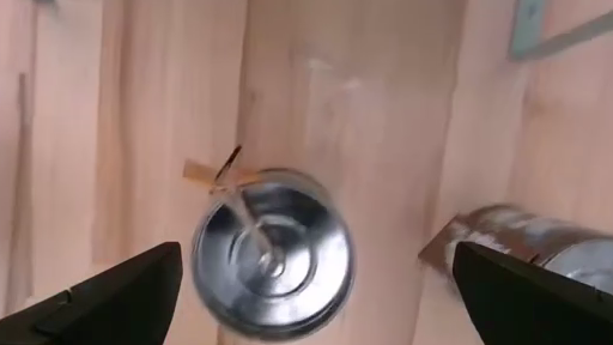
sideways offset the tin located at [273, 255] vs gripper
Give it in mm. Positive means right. -17
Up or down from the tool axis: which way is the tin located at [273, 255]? down
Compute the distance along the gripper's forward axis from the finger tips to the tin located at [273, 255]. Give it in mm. 64
